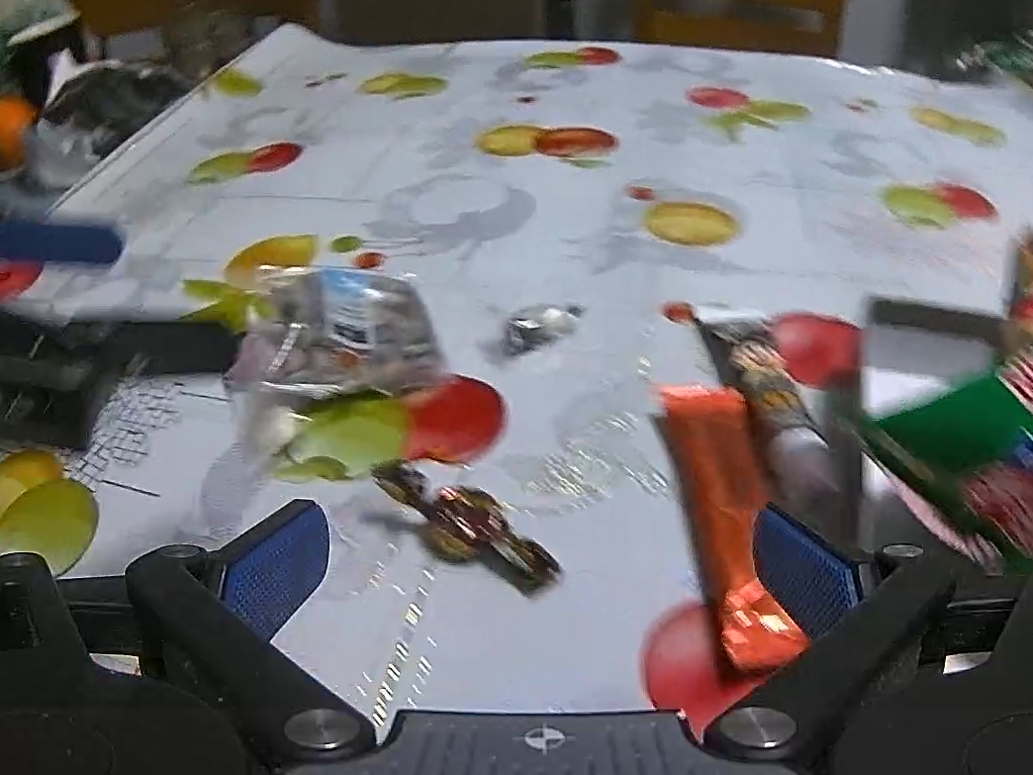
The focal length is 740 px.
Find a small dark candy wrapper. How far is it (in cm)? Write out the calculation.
Position in the image: (469, 527)
Opposite edges: (382, 490), (560, 566)
Size in pixels = √((560 - 382)² + (566 - 490)²) = 194 px
Actual size ≈ 6.8 cm
Distance from the camera = focal length · actual size / size in pixels = 740 · 6.8 / 194 = 25.9 cm
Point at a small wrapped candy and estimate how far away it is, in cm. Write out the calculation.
Position in the image: (538, 329)
Opposite edges: (502, 337), (579, 315)
Size in pixels = √((579 - 502)² + (337 - 315)²) = 80 px
Actual size ≈ 3.9 cm
Distance from the camera = focal length · actual size / size in pixels = 740 · 3.9 / 80 = 36.1 cm
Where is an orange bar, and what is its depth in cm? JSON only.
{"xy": [726, 507], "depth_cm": 24.4}
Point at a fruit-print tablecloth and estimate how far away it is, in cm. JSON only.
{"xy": [726, 131], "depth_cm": 53.9}
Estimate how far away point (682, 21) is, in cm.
132.2
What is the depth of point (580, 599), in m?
0.231
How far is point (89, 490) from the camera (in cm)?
26.7
